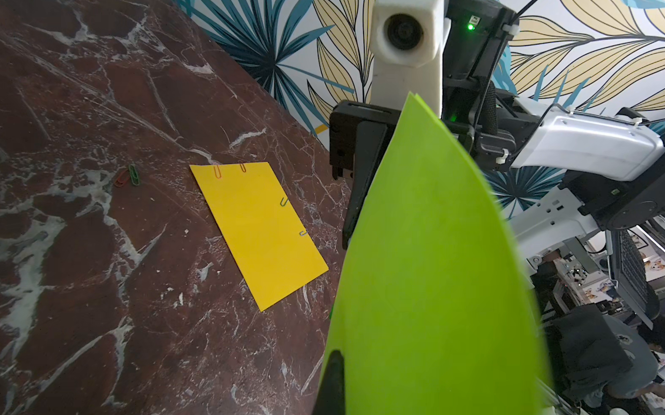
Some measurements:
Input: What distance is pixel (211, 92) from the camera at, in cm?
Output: around 52.7cm
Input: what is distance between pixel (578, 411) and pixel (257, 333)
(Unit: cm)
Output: around 104.8cm
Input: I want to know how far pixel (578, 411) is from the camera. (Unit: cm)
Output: around 83.1cm
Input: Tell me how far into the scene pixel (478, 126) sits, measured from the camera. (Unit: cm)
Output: around 26.1cm
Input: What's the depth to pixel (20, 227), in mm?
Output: around 251mm
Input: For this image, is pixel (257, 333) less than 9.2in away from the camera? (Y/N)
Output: N
